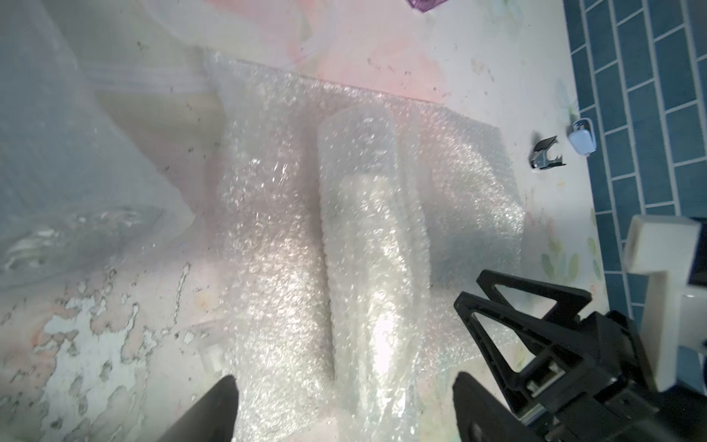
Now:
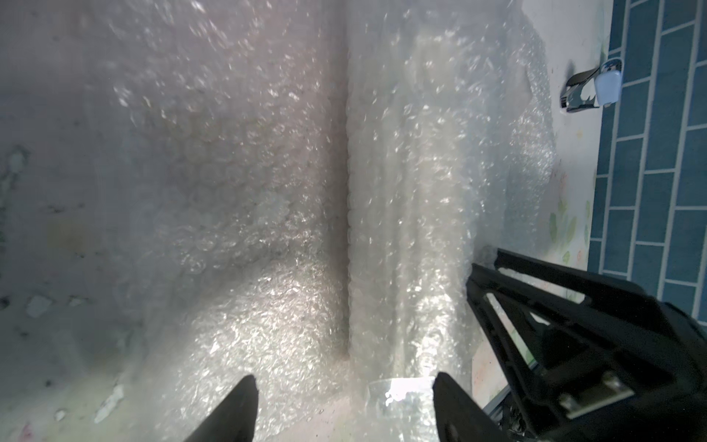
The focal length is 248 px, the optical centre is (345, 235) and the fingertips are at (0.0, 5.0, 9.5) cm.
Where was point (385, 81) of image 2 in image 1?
[344, 204]
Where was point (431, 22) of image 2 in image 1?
[368, 172]
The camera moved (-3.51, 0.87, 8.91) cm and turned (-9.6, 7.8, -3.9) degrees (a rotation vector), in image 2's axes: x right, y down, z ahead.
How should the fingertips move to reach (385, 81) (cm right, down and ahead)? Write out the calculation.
In image 1: (344, 204)
Lens distortion: small
Corrected for the turn = (344, 204) rotated by (9.6, -7.8, 3.9) degrees = (313, 159)
Shift in y = 159 - 81 = 78 px
Pixels from centre = 159 - 235 = -76 px
Depth = (focal length * move down - pixels from centre * move ahead) / shift = (248 * 0.87 - (-76) * 8.91) / 78 = (215.76 - (-677.16)) / 78 = 892.92 / 78 = 11.4 cm
Right of the camera ~ 1.8 cm
Down from the camera ~ -6.7 cm
Offset = (right, down, depth) - fingertips = (1.8, -6.7, 11.4) - (0.0, 5.0, 9.5) = (1.8, -11.7, 1.9) cm
Is that point where the fingertips would close? no
